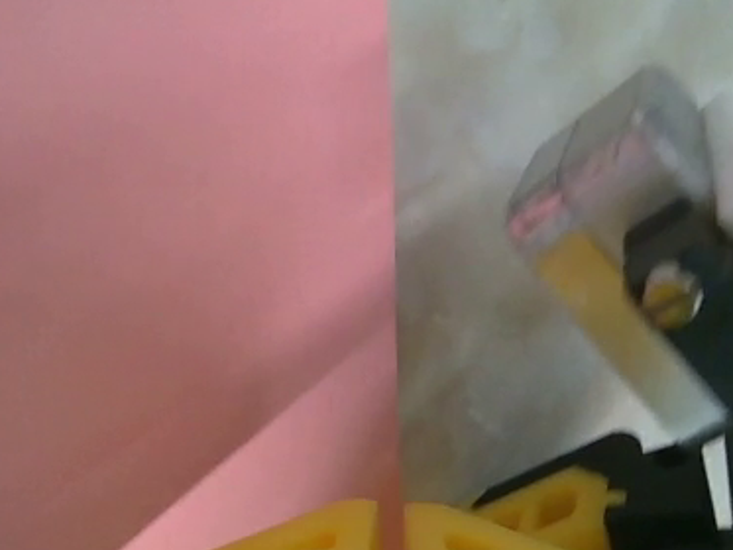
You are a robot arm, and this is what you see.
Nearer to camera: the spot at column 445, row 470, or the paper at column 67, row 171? paper at column 67, row 171
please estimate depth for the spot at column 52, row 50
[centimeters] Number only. 10.5
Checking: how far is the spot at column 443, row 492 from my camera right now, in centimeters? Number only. 16.8
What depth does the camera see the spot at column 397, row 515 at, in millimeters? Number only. 160
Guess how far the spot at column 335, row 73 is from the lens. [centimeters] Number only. 13.5
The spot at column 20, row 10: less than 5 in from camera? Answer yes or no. yes
